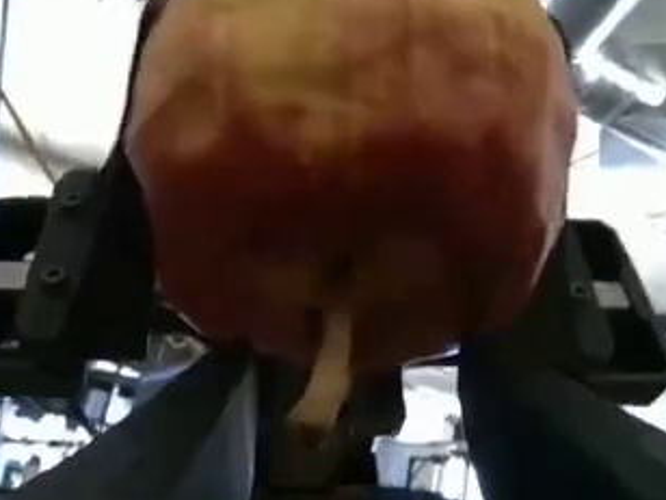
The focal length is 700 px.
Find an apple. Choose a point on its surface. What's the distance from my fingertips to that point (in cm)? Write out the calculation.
Where the fingertips would meet: pixel (368, 358), depth ≈ 10.9 cm
Apple: pixel (349, 139), depth ≈ 8.7 cm
Ahead = object depth - fingertip depth = 8.7 - 10.9 = -2.2 cm
Right of the fingertips ≈ -0.4 cm
Down from the fingertips ≈ -3.1 cm
Total distance = √(ahead² + right² + down²) = √((-2.2)² + (-0.4)² + (-3.1)²) = 3.8 cm
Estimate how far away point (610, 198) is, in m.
3.739
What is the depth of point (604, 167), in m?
2.644
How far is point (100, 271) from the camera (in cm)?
17.7
